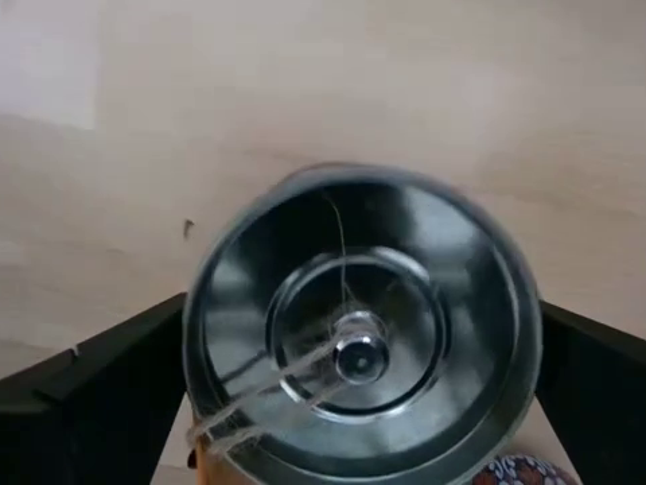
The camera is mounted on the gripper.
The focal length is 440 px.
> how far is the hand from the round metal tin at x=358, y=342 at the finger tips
The straight-line distance between the gripper tips and the round metal tin at x=358, y=342 is 1.0 in.
